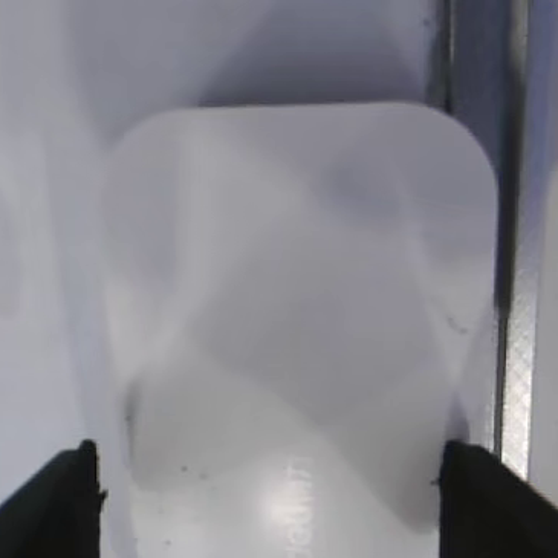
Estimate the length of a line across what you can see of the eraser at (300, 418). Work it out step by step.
Actual span ~ 5.6 cm
Endpoints: (124, 418), (453, 418)
Span in pixels = 453 - 124 = 329 px
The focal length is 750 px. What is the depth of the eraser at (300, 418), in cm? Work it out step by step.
Distance = focal length * actual span / span in pixels = 750 * 5.6 / 329 = 12.8 cm
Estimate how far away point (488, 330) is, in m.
0.12
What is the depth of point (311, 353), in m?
0.12
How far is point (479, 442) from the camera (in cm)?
12.6
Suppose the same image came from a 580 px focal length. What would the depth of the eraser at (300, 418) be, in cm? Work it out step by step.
Distance = focal length * actual span / span in pixels = 580 * 5.6 / 329 = 9.9 cm
